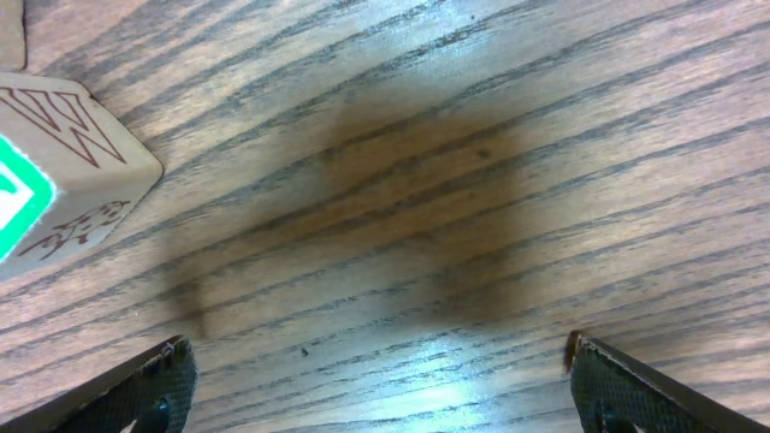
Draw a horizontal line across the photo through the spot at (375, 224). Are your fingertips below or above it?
below
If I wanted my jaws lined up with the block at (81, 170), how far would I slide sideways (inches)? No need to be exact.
left: 2 inches
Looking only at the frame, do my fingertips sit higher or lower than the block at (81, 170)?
lower
